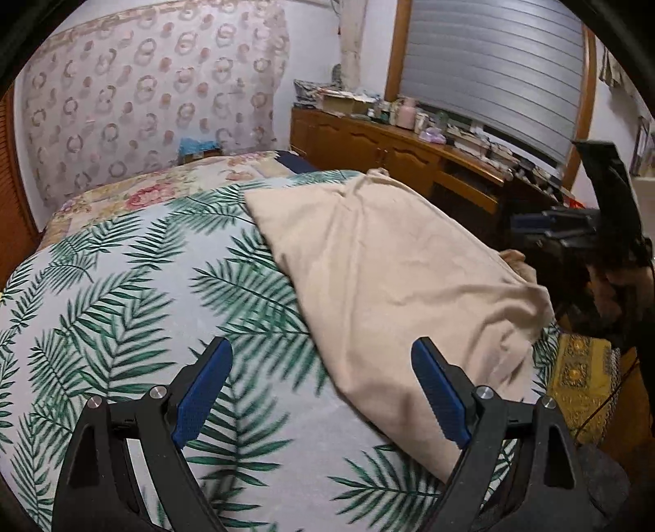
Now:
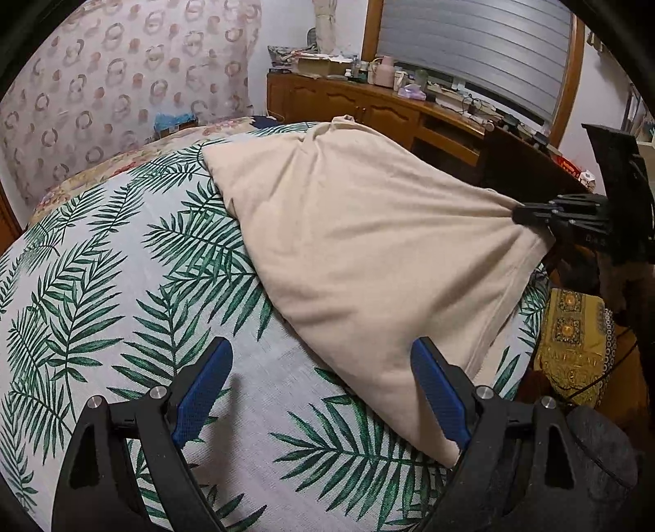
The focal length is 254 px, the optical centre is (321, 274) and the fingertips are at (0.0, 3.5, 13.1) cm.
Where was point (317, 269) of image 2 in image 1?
[363, 329]
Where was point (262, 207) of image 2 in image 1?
[313, 266]
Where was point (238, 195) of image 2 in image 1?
[288, 251]
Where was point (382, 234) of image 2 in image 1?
[418, 294]
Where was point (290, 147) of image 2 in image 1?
[333, 202]
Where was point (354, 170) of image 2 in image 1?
[393, 232]
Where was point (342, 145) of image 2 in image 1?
[380, 204]
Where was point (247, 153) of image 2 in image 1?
[292, 204]
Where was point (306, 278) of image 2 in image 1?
[353, 337]
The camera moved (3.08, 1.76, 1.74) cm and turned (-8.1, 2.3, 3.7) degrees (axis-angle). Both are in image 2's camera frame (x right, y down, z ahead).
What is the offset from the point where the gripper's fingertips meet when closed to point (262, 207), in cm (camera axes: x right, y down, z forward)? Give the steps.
Same point in image 1: (313, 266)
Lens distortion: small
Corrected for the turn = (313, 266) rotated by (8.1, -2.3, -3.7) degrees = (301, 230)
Parallax in x = 301 - 262 = 39 px
Pixels from centre = 301 - 321 = -20 px
Depth = (focal length * move right - pixels from centre * move ahead) / parallax = (254 * 3.08 - (-20) * 1.74) / 39 = (782.32 - (-34.8)) / 39 = 817.12 / 39 = 21.0 cm
Right of the camera ≈ -5.1 cm
Down from the camera ≈ -5.8 cm
From the fingertips = (right, down, depth) - fingertips = (-5.1, -5.8, 21.0) - (0.0, 3.5, 13.1) = (-5.1, -9.3, 7.9) cm
Would closing now pinch that exact spot? no
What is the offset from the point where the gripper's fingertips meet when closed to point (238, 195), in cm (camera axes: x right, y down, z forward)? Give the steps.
Same point in image 1: (288, 251)
Lens distortion: too large to triangulate
Depth by eye ≈ 20.9 cm
Right of the camera ≈ -7.4 cm
Down from the camera ≈ -7.0 cm
From the fingertips = (right, down, depth) - fingertips = (-7.4, -7.0, 20.9) - (0.0, 3.5, 13.1) = (-7.4, -10.5, 7.8) cm
Would closing now pinch that exact spot? no
